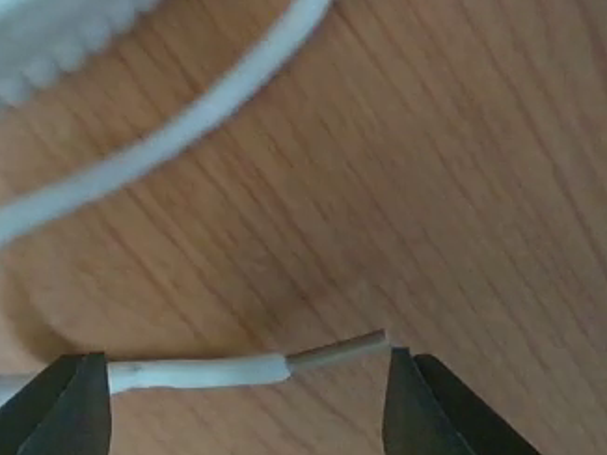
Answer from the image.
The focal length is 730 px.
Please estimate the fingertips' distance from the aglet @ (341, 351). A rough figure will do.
5cm.
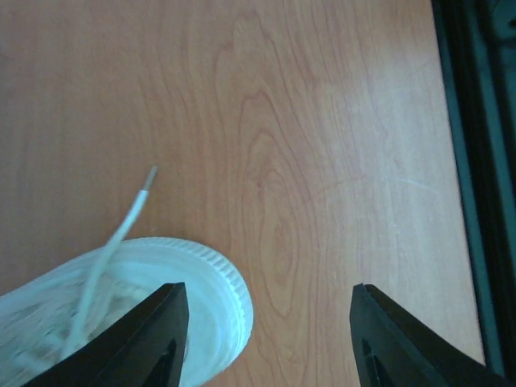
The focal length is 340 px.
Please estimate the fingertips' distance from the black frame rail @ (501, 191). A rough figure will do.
22cm.
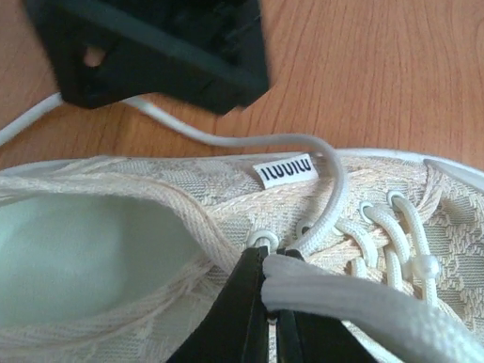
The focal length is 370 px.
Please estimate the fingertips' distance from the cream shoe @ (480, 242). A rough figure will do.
10cm.
